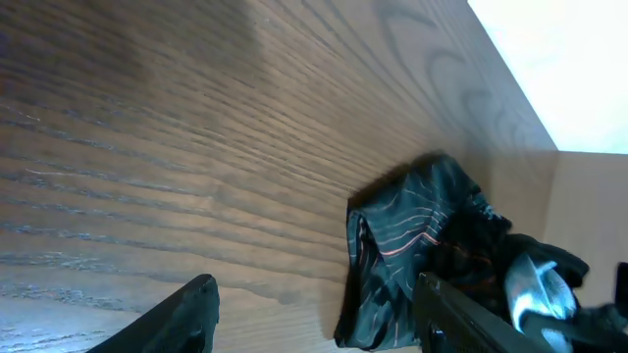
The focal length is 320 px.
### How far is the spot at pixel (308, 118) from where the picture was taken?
It's roughly 22.9 cm from the lens.

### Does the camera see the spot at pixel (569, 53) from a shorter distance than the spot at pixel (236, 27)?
nope

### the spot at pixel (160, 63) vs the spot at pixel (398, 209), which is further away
The spot at pixel (398, 209) sits farther back.

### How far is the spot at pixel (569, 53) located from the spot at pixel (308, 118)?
About 43.7 cm apart.

